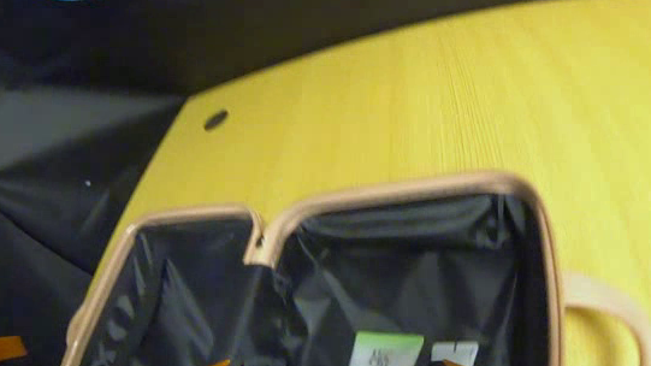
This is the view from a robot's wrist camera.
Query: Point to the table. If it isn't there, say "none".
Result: (x=514, y=95)
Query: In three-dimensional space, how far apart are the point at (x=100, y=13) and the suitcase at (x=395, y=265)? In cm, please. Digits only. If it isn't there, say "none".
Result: 62.1
